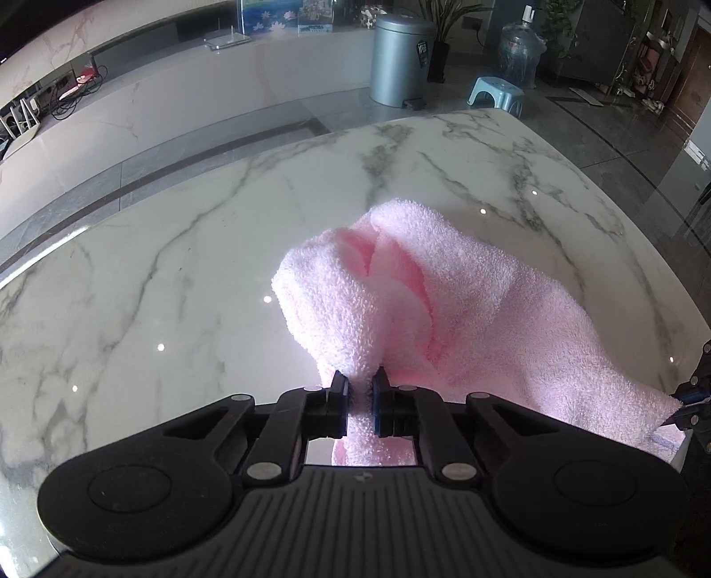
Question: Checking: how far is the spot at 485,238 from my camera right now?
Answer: about 31.2 centimeters

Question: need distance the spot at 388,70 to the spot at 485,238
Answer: about 113.9 centimeters

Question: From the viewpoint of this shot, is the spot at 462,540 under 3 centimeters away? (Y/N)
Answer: N

